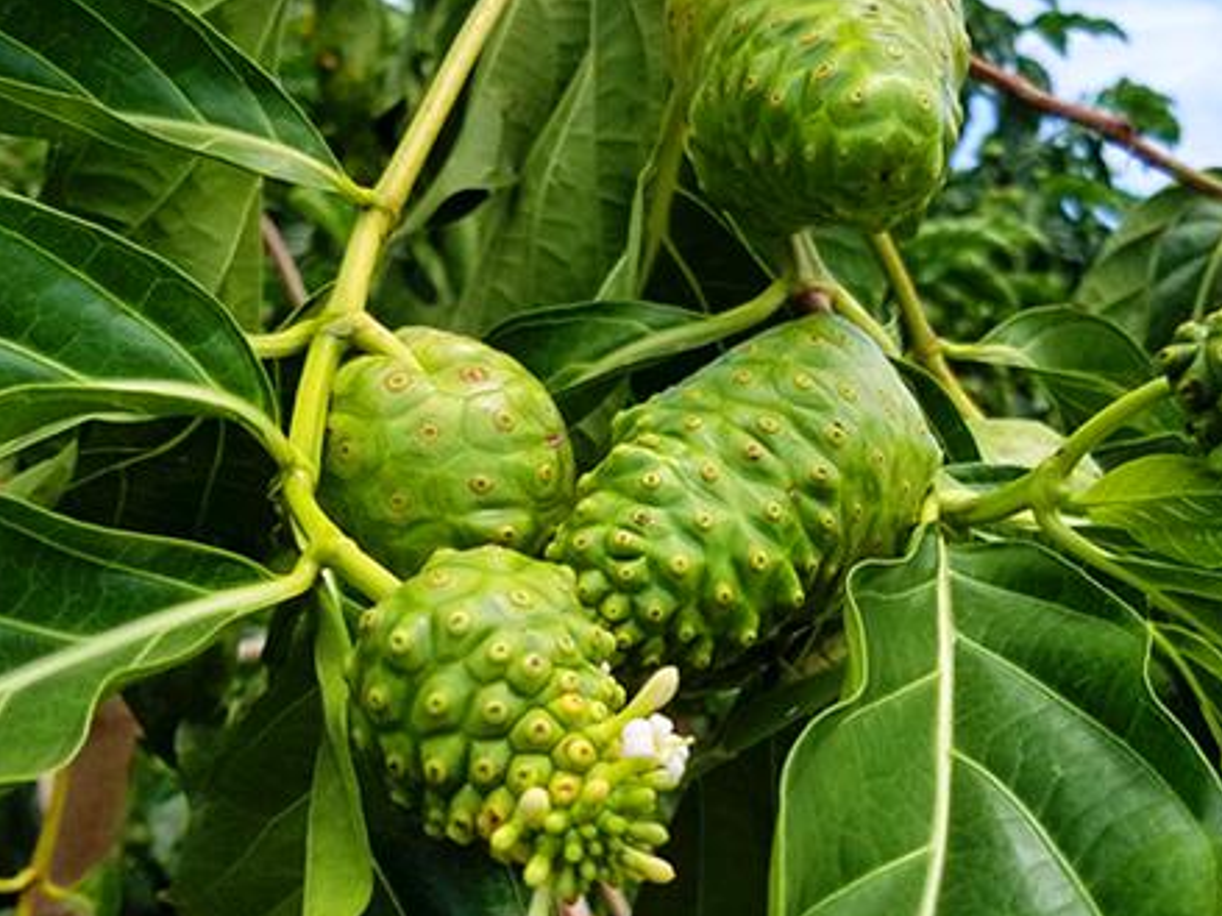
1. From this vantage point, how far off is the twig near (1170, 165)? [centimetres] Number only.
102.5
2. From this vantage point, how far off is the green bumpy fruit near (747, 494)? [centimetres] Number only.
50.8
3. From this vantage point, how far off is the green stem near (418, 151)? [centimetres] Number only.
60.5
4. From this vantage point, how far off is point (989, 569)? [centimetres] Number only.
51.4
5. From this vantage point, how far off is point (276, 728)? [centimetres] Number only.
53.1
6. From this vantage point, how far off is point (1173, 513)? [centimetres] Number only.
51.1
